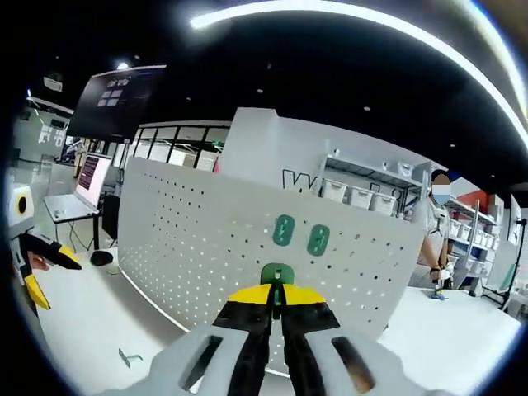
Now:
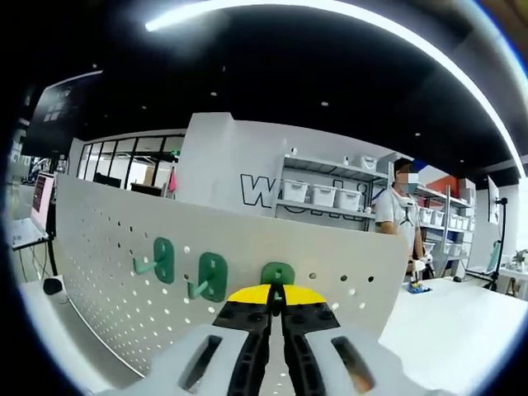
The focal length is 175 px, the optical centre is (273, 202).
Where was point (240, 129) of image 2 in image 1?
[284, 126]
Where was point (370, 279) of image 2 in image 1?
[400, 247]
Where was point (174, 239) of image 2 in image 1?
[296, 215]
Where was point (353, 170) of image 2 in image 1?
[390, 175]
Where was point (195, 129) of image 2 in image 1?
[240, 122]
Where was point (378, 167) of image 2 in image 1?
[413, 175]
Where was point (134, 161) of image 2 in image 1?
[174, 148]
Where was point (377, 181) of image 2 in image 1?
[411, 189]
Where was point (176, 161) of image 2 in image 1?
[219, 151]
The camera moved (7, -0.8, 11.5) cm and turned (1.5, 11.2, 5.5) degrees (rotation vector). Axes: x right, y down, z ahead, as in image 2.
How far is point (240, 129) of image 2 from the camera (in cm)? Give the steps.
Same point in image 1: (284, 126)
Lens distortion: too large to triangulate
Depth ≈ 257.8 cm
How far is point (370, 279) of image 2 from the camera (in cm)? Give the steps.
Same point in image 1: (400, 247)
Lens distortion: too large to triangulate
Depth ≈ 11.8 cm
